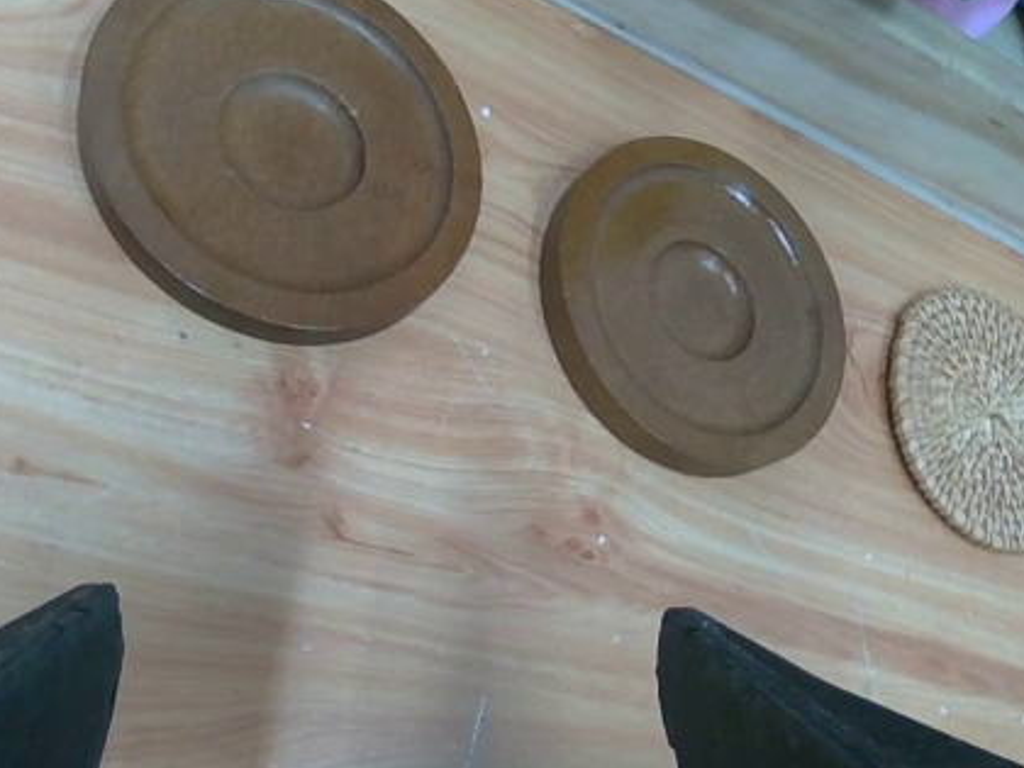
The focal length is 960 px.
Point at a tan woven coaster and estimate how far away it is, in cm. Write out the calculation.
Pixel: (978, 391)
Opposite edges: (955, 291), (1011, 551)
Apparent size = sqrt((1011 - 955)^2 + (551 - 291)^2) = 266 px
Actual size: about 9.7 cm
Distance from the camera = focal length * actual size / apparent size = 960 * 9.7 / 266 = 35.0 cm
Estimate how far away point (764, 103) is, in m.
0.331
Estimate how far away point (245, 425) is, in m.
0.239
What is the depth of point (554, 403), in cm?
27.7
